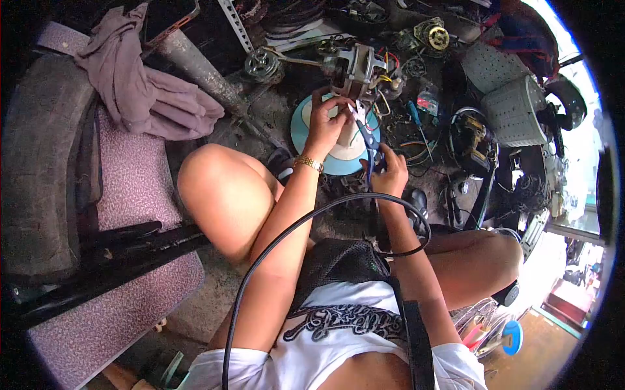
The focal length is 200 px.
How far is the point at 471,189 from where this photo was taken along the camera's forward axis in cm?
66.3

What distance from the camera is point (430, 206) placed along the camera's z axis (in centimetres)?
68.6

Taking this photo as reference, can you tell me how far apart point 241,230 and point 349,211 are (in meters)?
0.468

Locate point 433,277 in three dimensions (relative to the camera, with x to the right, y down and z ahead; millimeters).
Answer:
(232, 149, 289)

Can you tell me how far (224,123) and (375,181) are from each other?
1.930 ft

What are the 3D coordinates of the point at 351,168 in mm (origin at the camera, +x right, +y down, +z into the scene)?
(151, -90, 645)

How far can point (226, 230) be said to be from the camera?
0.287 m

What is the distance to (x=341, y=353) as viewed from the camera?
0.568 feet

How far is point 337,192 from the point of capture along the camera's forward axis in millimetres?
663

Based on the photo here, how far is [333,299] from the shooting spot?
296 mm

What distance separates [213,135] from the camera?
0.697 m

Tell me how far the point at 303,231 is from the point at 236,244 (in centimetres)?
10.9

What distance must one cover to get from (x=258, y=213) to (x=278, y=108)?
0.528m

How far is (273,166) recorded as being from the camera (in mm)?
697

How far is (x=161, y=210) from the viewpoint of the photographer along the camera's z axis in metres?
0.327

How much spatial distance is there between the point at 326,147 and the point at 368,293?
0.884ft

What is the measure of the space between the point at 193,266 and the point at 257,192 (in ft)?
0.756

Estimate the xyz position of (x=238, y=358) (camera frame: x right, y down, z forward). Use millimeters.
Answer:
(-72, 176, 155)
